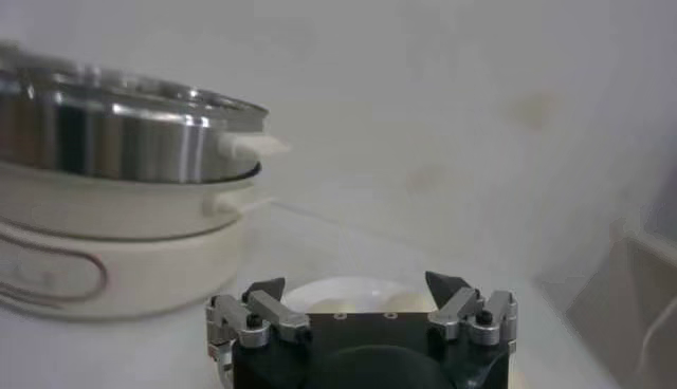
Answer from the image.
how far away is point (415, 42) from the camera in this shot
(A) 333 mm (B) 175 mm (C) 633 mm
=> (C)
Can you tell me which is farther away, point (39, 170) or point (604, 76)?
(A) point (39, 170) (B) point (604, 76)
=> (B)
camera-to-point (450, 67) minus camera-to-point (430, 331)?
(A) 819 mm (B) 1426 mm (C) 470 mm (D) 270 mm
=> (C)
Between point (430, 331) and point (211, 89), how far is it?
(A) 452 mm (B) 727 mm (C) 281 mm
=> (B)
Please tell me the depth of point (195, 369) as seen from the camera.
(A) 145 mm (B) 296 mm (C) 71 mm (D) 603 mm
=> (B)
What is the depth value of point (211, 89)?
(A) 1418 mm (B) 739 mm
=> (B)
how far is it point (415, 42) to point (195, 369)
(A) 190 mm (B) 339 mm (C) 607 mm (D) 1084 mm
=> (C)
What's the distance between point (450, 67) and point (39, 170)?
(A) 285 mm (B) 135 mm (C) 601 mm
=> (C)
